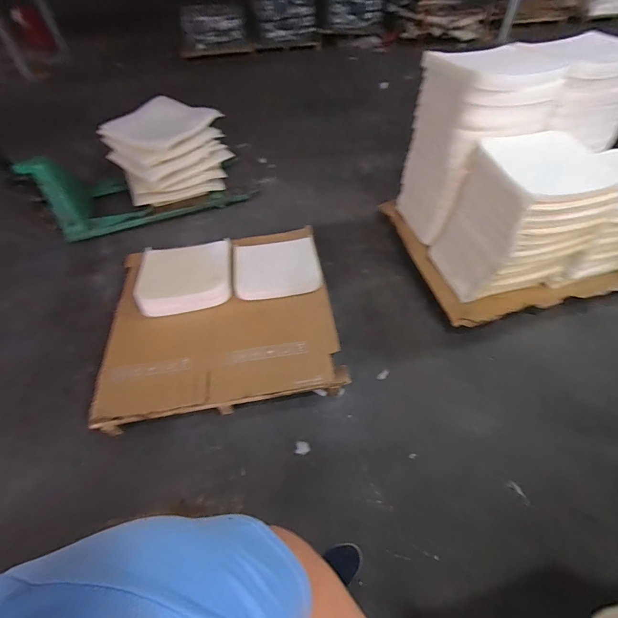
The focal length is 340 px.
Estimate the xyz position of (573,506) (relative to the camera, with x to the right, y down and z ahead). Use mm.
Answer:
(985, 736, 1255)

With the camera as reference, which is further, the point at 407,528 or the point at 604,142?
the point at 604,142

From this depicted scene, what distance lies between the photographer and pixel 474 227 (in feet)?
5.453

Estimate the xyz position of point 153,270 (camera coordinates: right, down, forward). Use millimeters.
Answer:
(-847, -212, 1835)

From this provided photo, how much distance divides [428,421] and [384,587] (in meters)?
0.607

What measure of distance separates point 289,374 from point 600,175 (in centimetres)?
164.8

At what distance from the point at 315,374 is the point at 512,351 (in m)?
1.012

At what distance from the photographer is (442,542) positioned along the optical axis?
119.0 cm

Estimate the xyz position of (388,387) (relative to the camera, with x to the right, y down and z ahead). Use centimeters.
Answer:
(36.9, 36.5, 156.5)

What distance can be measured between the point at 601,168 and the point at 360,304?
1270 millimetres

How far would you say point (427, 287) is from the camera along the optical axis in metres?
1.901

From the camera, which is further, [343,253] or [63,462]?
[343,253]

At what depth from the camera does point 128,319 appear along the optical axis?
1.687 m

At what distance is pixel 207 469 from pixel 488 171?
1.745 metres

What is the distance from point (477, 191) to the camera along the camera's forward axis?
61.92 inches

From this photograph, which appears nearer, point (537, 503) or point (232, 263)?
point (537, 503)

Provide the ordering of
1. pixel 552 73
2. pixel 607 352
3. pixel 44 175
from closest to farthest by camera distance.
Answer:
pixel 552 73 < pixel 607 352 < pixel 44 175

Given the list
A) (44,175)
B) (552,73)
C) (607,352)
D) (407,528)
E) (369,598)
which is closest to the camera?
(369,598)

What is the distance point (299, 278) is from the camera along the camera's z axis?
5.952ft

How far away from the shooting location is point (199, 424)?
4.785 ft

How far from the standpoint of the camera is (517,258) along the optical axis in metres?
1.482

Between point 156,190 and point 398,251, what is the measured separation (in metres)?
1.700

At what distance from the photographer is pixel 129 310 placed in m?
1.716
